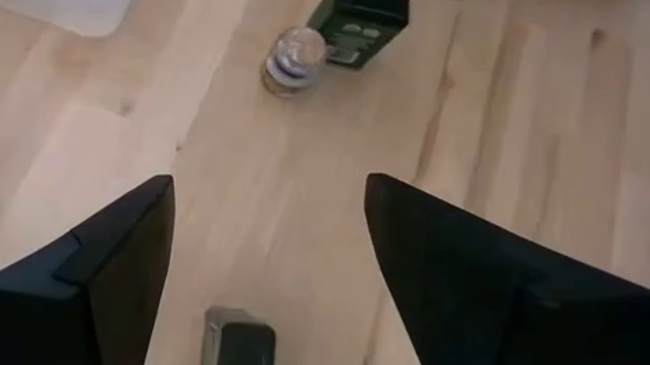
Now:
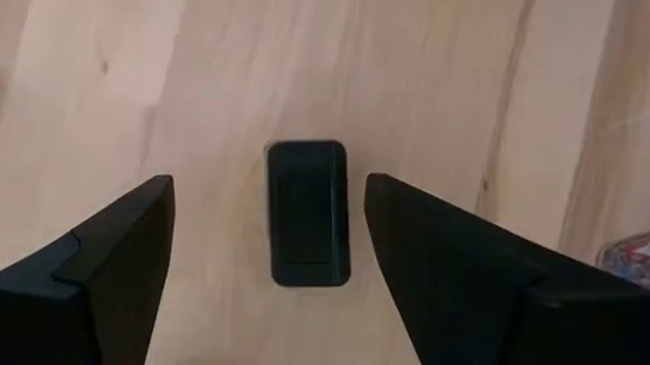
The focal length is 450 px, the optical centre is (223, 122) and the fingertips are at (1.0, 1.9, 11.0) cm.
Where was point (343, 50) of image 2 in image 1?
[275, 243]
